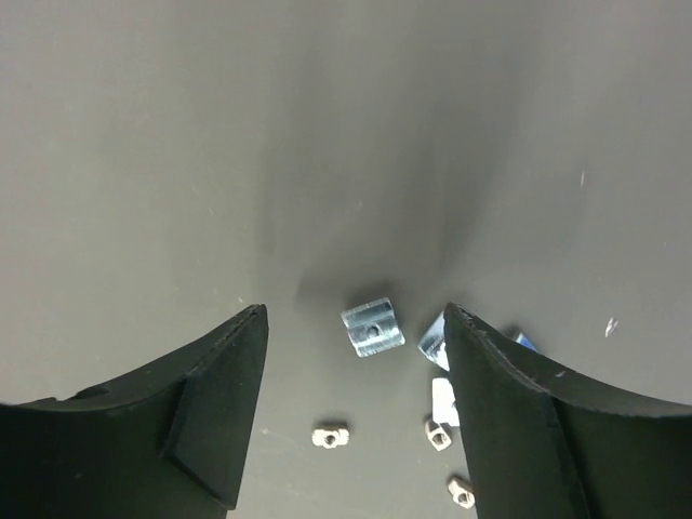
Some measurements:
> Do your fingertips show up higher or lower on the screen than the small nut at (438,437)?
higher
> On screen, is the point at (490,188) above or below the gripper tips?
above
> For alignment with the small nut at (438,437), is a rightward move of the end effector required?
yes
